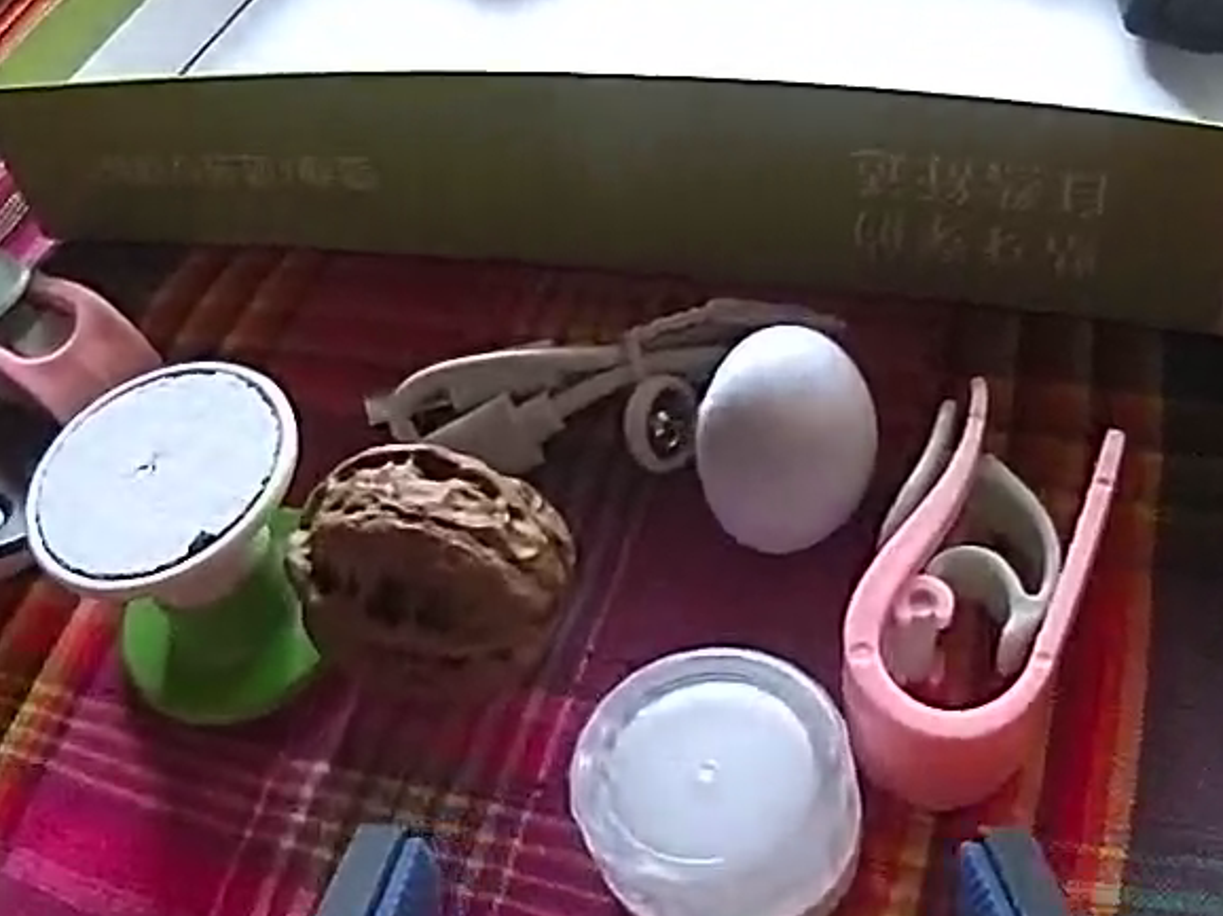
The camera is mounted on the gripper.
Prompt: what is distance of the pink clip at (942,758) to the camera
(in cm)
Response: ~12.3 cm

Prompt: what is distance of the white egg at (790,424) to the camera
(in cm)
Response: ~14.3 cm

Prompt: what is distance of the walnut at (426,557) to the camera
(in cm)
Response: ~13.4 cm

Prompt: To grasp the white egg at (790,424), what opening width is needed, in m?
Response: ~0.020 m

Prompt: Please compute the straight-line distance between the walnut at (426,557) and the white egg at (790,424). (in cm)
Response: ~4.2 cm

